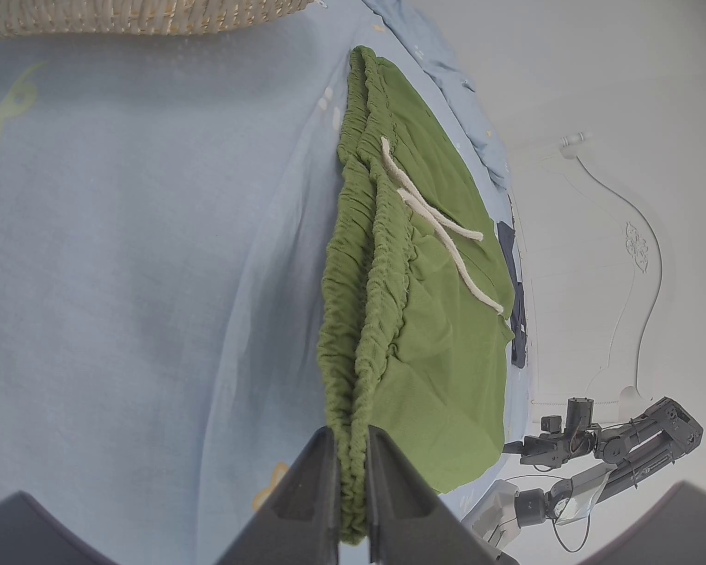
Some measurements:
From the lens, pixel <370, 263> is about 11.8 cm away.
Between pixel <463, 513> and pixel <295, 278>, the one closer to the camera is pixel <295, 278>.
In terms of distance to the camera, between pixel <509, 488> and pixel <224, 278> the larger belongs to pixel <509, 488>.
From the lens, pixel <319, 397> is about 11.3 cm away.
